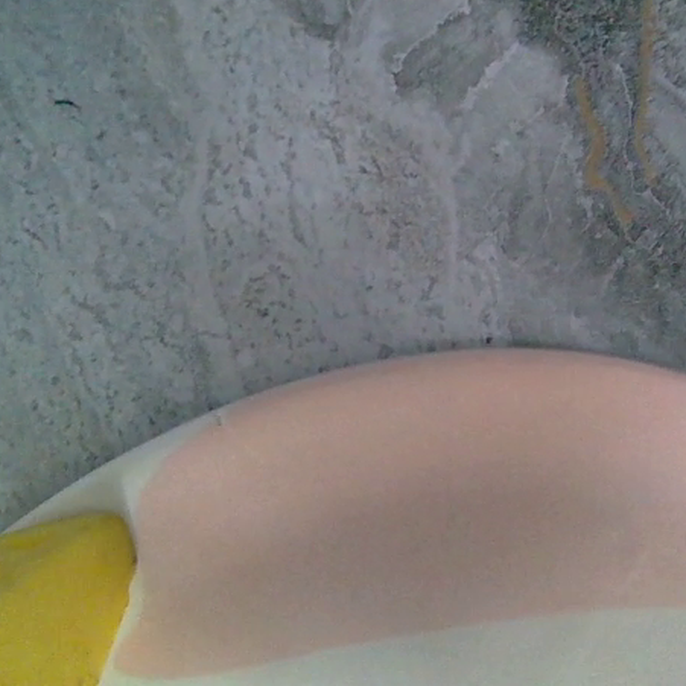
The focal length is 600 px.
Figure out the distance from the fingertips to the plate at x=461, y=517. Tell me briefly.

I'd put it at 0.7 inches.

